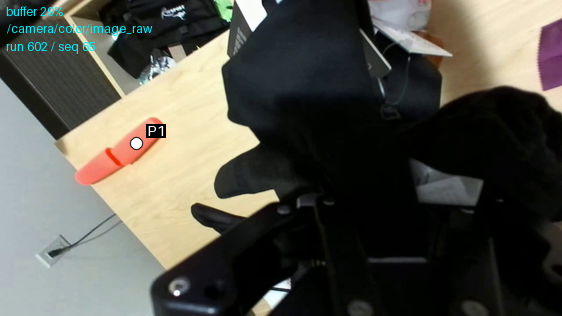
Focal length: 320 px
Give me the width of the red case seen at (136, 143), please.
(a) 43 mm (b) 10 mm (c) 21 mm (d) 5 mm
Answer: (a) 43 mm
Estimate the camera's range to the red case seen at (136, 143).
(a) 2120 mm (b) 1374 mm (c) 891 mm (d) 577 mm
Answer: (d) 577 mm
